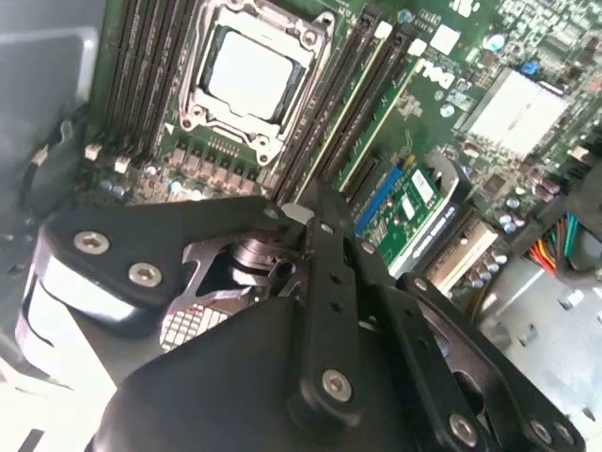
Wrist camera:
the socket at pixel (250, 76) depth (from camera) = 0.225 m
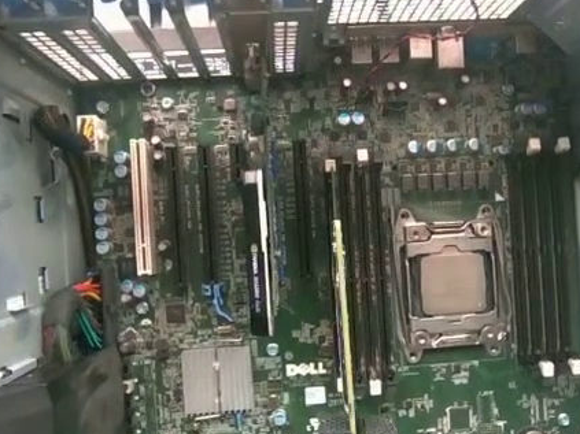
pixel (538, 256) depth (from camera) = 0.360 m
